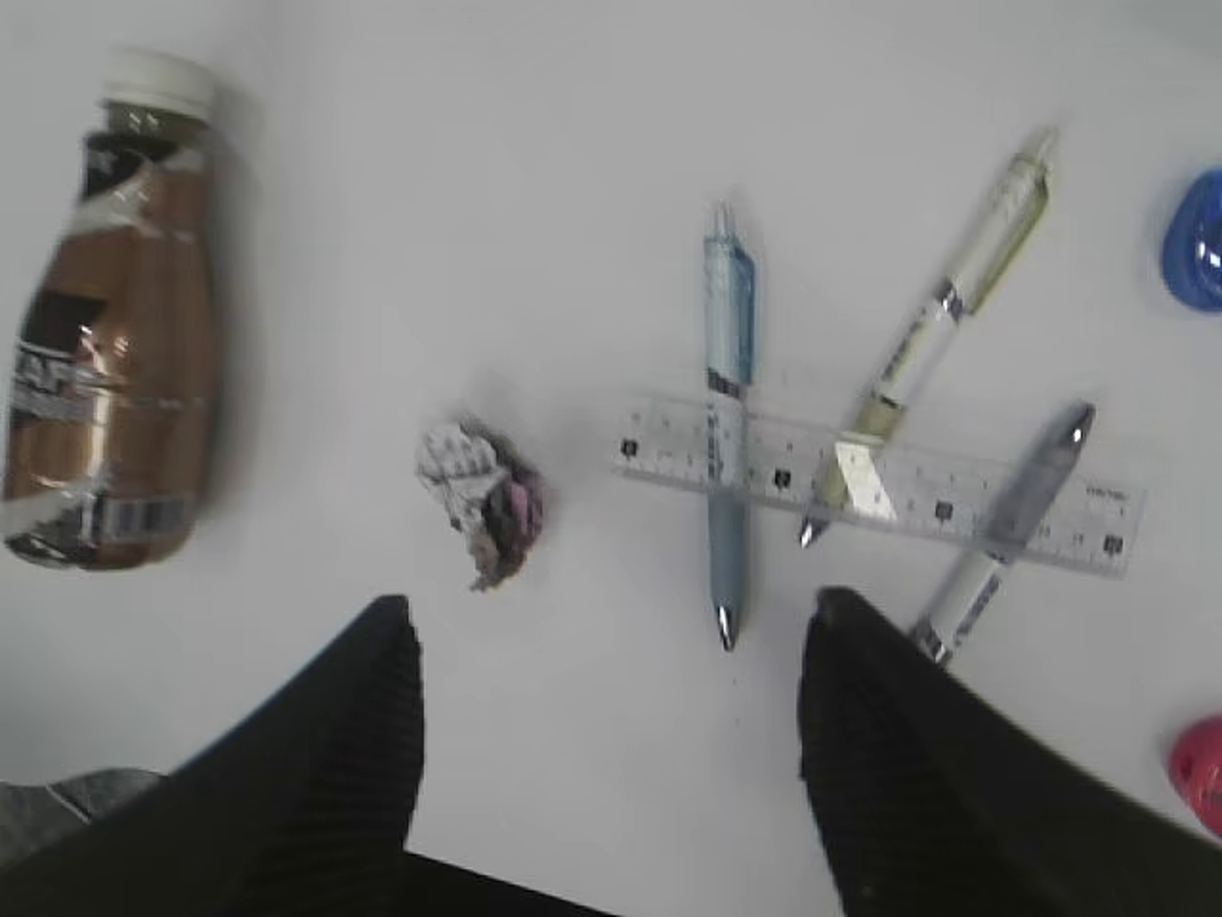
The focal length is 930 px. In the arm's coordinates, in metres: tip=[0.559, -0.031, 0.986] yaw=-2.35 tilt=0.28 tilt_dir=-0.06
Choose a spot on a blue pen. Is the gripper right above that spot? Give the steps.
Blue pen: at (726, 423)
Going straight down, the gripper lands at: (704, 378)
Offset right in the image ≈ 0.008 m
Offset up in the image ≈ -0.013 m
Image right, in the arm's axes = (cos(yaw), sin(yaw)) = (cos(-2.35), sin(-2.35)) = (-0.703, -0.711)
Image up, in the arm's axes = (-sin(yaw), cos(yaw)) = (0.711, -0.703)
Move = offset right · image right + offset up · image up = 0.008 · (-0.703, -0.711) + (-0.013) · (0.711, -0.703) = (-0.015, 0.003) m
New position = tip + move = (0.559, -0.031) + (-0.015, 0.003) = (0.544, -0.028) m
Distance to move = √((-0.015)² + 0.003²) = 0.015 m
Lined up (within 0.02 m)? 0.015 < 0.02, so yes
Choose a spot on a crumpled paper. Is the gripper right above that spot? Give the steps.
Crumpled paper: at (482, 501)
Going straight down, the gripper lands at: (704, 378)
Offset right in the image ≈ -0.070 m
Offset up in the image ≈ -0.038 m
Image right, in the arm's axes = (cos(yaw), sin(yaw)) = (cos(-2.35), sin(-2.35)) = (-0.703, -0.711)
Image up, in the arm's axes = (-sin(yaw), cos(yaw)) = (0.711, -0.703)
Move = offset right · image right + offset up · image up = -0.070 · (-0.703, -0.711) + (-0.038) · (0.711, -0.703) = (0.022, 0.076) m
New position = tip + move = (0.559, -0.031) + (0.022, 0.076) = (0.581, 0.045) m
Distance to move = √(0.022² + 0.076²) = 0.079 m
Lined up (within 0.02 m)? 0.079 ≥ 0.02, so no
